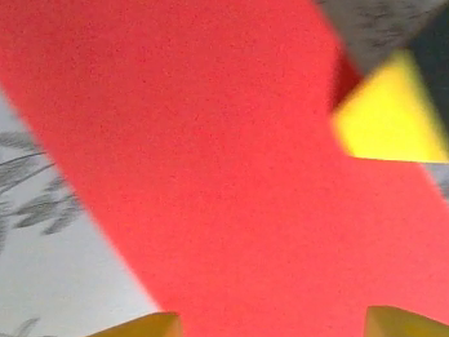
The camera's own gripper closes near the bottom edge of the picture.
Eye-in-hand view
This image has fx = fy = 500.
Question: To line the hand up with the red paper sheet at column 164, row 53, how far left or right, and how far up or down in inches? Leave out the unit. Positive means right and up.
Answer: -1.3, +1.2

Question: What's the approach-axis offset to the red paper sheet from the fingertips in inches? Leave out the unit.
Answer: 3.4

